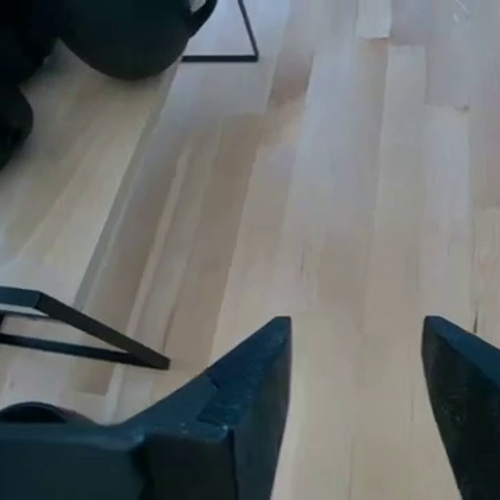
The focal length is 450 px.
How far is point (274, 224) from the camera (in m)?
0.473
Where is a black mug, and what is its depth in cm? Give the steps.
Location: (129, 35)
Endpoints: (63, 40), (188, 40)
Apparent size = 188 - 63 = 125 px
Real size ≈ 9.0 cm
Depth = focal length × real size / apparent size = 450 × 9.0 / 125 = 32.4 cm
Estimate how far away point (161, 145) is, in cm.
54.5
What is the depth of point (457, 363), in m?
0.084
